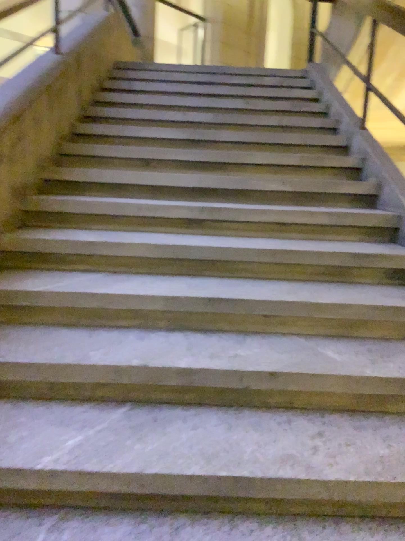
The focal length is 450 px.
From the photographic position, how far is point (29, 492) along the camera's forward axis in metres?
1.25

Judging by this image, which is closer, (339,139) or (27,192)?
(27,192)

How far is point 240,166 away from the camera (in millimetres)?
2871

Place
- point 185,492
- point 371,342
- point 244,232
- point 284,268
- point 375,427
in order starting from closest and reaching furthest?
point 185,492 → point 375,427 → point 371,342 → point 284,268 → point 244,232

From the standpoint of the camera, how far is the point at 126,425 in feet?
4.57

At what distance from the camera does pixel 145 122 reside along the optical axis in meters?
3.51

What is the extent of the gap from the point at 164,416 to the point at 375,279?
47.7 inches

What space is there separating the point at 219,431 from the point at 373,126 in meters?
4.10

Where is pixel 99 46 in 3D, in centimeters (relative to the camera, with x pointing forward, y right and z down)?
(395, -89, -190)

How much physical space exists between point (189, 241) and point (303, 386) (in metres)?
0.83

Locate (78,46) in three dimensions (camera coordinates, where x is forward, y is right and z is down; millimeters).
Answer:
(3289, -899, -1583)

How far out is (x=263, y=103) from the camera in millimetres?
3824

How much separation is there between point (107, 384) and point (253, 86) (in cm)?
343

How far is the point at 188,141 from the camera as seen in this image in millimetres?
3230

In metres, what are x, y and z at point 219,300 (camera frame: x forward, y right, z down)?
(1.78, 0.07, 0.14)

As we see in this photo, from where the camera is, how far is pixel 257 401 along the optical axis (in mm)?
1539

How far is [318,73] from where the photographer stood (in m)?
4.38

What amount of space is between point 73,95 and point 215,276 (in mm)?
1988

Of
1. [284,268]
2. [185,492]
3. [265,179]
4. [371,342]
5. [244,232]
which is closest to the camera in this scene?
[185,492]

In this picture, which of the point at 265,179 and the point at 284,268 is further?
the point at 265,179

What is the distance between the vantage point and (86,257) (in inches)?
83.8

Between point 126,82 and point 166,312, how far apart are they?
10.4 feet

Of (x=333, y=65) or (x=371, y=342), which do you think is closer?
(x=371, y=342)
